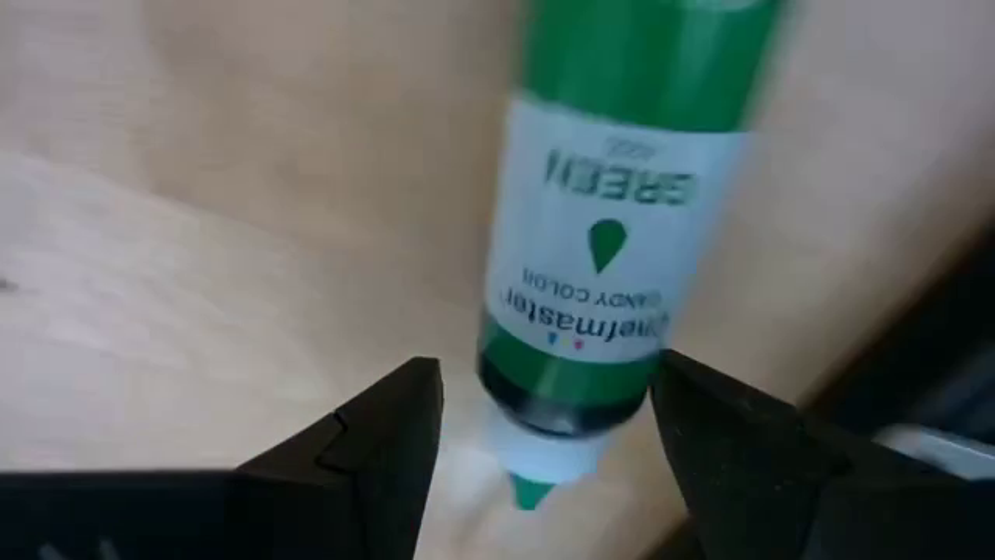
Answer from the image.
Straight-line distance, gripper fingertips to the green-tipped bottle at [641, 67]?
About 65 mm.
